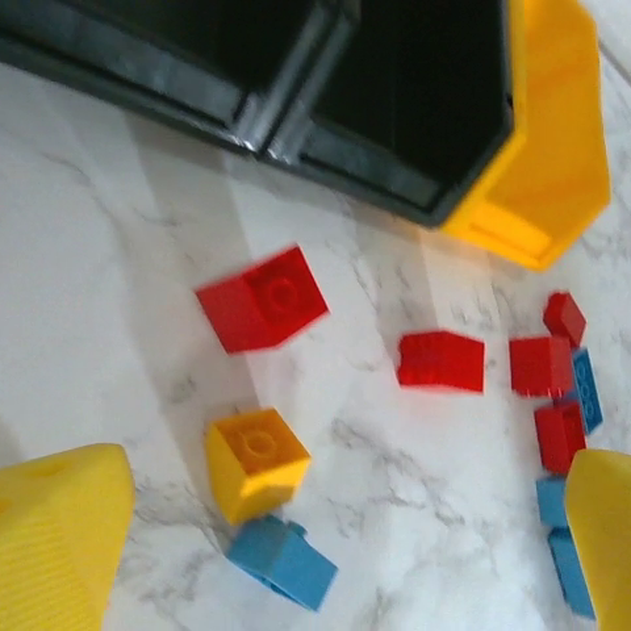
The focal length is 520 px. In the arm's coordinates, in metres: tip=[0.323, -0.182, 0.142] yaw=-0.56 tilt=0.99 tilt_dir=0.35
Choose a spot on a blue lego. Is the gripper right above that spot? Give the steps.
Blue lego: pixel (280, 563)
Where the gripper would land: (109, 442)
Error right in the picture ≈ 0.058 m
Error up in the picture ≈ -0.045 m
Picture right, in the arm's axes = (cos(yaw), sin(yaw)) = (cos(-0.56), sin(-0.56)) = (0.847, -0.531)
Picture up, in the arm's axes = (-sin(yaw), cos(yaw)) = (0.531, 0.847)
Move = error right × picture right + error up × picture up = 0.058 × (0.847, -0.531) + (-0.045) × (0.531, 0.847) = (0.025, -0.069) m
Goal = tip + move = (0.323, -0.182) + (0.025, -0.069) = (0.348, -0.251) m
Length of the move = √(0.025² + (-0.069)²) = 0.073 m
Lined up (within 0.02 m)? 0.073 ≥ 0.02, so no
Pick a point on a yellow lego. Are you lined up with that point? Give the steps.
Yellow lego: pixel (253, 459)
Where the gripper would land: (109, 442)
Error right in the picture ≈ 0.046 m
Error up in the picture ≈ -0.006 m
Picture right, in the arm's axes = (cos(yaw), sin(yaw)) = (cos(-0.56), sin(-0.56)) = (0.847, -0.531)
Picture up, in the arm's axes = (-sin(yaw), cos(yaw)) = (0.531, 0.847)
Move = error right × picture right + error up × picture up = 0.046 × (0.847, -0.531) + (-0.006) × (0.531, 0.847) = (0.036, -0.030) m
Goal = tip + move = (0.323, -0.182) + (0.036, -0.030) = (0.359, -0.212) m
Length of the move = √(0.036² + (-0.030)²) = 0.047 m
Lined up (within 0.02 m)? 0.047 ≥ 0.02, so no
